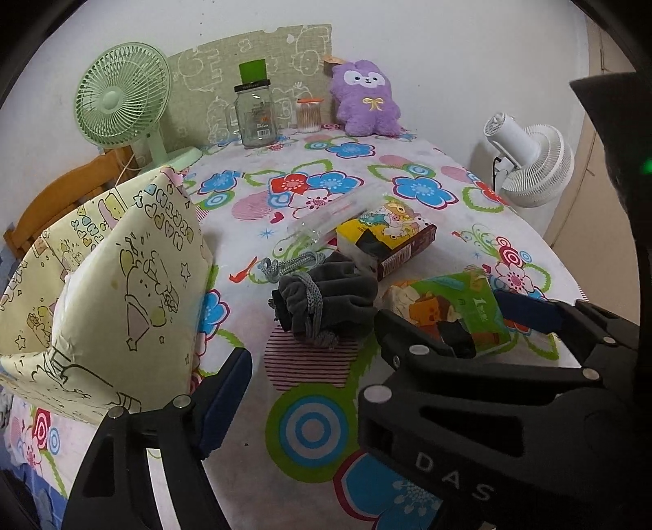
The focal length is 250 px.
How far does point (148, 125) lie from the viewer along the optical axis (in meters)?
0.30

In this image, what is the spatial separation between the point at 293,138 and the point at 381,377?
0.49m

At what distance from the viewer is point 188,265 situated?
153mm

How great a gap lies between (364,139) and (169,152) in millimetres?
503

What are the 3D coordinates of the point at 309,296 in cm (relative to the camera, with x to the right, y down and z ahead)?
(-1.0, 0.6, 13.2)

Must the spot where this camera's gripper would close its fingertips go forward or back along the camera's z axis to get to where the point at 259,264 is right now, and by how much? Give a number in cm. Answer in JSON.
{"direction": "forward", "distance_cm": 7.2}

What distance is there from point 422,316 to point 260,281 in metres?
0.12

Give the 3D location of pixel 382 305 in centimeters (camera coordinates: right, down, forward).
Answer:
(3.6, 1.4, 16.8)

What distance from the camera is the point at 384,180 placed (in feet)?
0.96

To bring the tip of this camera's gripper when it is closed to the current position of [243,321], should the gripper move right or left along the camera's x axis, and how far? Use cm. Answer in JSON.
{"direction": "left", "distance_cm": 5.8}

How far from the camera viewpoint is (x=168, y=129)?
45.5 cm

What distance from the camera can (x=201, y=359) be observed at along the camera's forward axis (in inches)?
5.77

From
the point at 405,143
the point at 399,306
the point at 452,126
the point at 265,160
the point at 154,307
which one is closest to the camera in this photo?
the point at 154,307

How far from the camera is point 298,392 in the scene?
0.13 metres

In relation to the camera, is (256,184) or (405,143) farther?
(405,143)

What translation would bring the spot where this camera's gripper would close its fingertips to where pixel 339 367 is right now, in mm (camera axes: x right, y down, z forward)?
(6, 13, 11)

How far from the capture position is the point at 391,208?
20.2 centimetres

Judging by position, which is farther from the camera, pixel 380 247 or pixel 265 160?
pixel 265 160

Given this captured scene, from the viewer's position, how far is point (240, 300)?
0.18 meters

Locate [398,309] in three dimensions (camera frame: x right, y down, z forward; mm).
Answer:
(39, 13, 136)

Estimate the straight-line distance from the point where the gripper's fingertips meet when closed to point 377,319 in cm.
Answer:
3.1

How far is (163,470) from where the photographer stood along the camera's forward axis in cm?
9.3

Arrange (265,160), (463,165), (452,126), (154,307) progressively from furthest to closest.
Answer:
(463,165), (452,126), (265,160), (154,307)

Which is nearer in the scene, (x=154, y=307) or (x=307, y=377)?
(x=154, y=307)

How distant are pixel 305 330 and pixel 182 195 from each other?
0.13 meters

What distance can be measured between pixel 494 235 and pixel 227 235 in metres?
0.27

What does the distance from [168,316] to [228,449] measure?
3.17 inches
